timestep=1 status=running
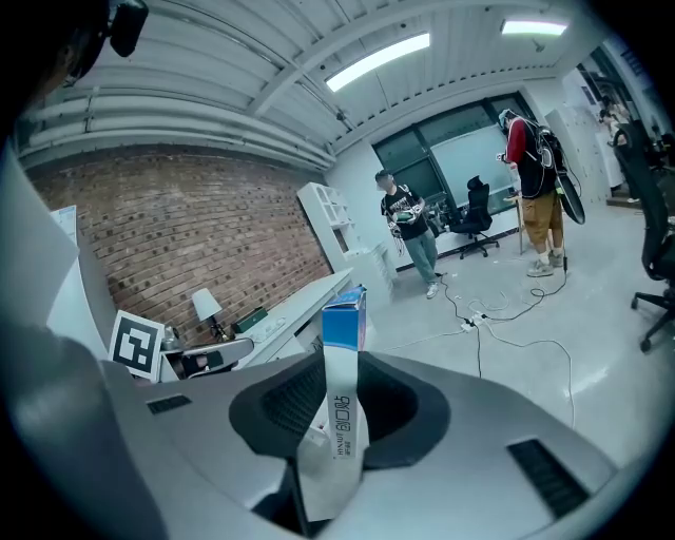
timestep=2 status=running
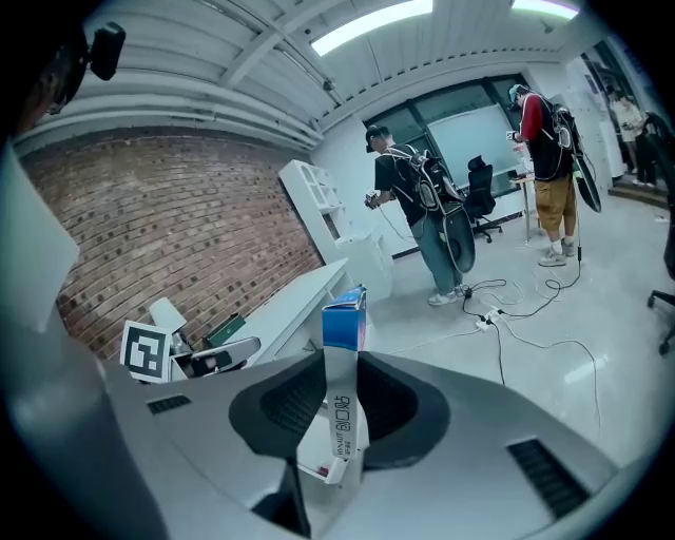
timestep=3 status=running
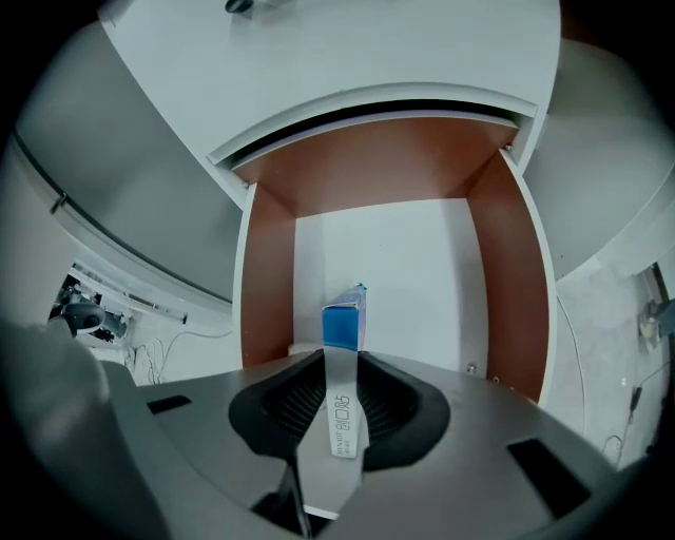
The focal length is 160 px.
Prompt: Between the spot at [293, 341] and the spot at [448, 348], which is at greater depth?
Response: the spot at [293, 341]

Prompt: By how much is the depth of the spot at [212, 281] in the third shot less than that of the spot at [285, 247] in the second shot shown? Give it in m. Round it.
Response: 1.2 m

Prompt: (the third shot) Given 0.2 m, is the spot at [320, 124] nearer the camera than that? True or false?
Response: true

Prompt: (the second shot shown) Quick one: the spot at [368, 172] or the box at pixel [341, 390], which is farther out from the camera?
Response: the spot at [368, 172]

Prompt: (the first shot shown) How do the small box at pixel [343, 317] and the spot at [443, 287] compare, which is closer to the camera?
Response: the small box at pixel [343, 317]

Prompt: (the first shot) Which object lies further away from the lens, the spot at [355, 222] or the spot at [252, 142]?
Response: the spot at [355, 222]

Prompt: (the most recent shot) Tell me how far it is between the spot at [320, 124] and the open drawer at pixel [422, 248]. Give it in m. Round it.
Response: 0.2 m

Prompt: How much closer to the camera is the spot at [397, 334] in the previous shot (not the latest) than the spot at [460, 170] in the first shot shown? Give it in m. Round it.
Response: 1.1 m

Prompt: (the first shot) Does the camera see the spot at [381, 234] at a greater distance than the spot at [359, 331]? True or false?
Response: true

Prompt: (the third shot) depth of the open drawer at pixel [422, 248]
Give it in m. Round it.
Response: 0.2 m

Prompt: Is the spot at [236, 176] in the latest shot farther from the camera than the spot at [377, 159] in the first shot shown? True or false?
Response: false

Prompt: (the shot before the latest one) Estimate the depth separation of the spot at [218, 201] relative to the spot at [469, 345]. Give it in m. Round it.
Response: 0.3 m

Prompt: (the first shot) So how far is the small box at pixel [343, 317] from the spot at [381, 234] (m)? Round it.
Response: 3.3 m

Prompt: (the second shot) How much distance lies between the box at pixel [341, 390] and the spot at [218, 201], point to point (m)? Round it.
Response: 1.6 m

